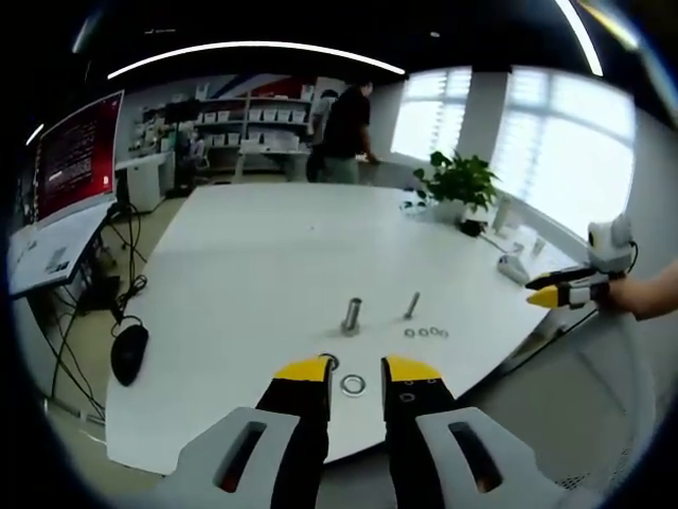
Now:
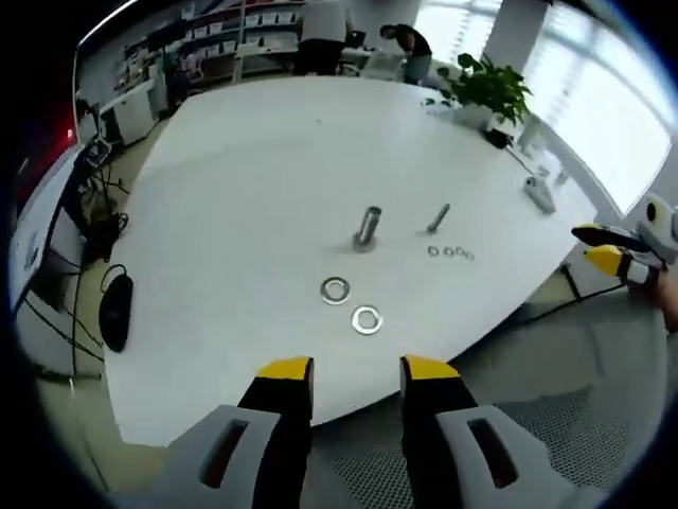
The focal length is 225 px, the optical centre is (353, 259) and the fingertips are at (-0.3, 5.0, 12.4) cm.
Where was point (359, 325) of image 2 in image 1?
[347, 389]
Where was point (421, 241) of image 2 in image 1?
[398, 325]
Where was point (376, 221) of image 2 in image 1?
[358, 309]
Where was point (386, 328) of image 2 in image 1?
[370, 392]
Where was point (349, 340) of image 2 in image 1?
[339, 401]
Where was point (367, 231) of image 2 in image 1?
[351, 318]
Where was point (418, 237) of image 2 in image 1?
[396, 322]
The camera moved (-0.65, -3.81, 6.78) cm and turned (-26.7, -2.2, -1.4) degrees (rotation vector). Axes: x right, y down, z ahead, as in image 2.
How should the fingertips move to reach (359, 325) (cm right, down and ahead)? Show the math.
Match in image 1: (347, 389)
Lens distortion: too large to triangulate
Depth by eye: about 25.1 cm
Right of the camera = (x - centre x) * depth / focal length = (359 - 353) * 25.1 / 225 = 0.7 cm
Down from the camera = (y - centre y) * depth / focal length = (325 - 259) * 25.1 / 225 = 7.4 cm
From the fingertips = (right, down, depth) - fingertips = (0.7, 7.4, 25.1) - (-0.3, 5.0, 12.4) = (1.0, 2.4, 12.7) cm
Between the fingers? no
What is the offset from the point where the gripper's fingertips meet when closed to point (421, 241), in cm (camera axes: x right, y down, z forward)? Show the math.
Match in image 1: (398, 325)
Lens distortion: too large to triangulate
Depth by eye: about 33.4 cm
Right of the camera: about 10.4 cm
Down from the camera: about -2.8 cm
From the fingertips = (right, down, depth) - fingertips = (10.4, -2.8, 33.4) - (-0.3, 5.0, 12.4) = (10.7, -7.8, 21.0) cm
Between the fingers? no
